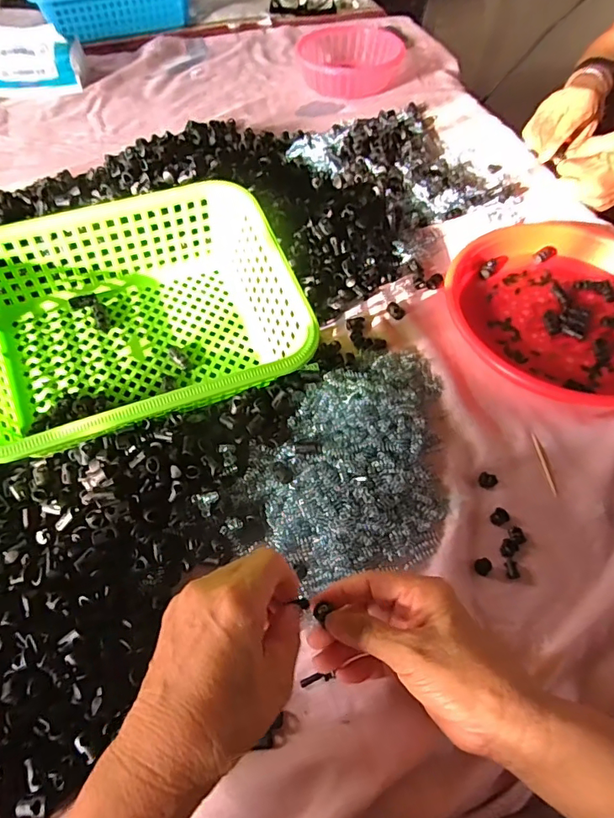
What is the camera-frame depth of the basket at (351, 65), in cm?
79.7
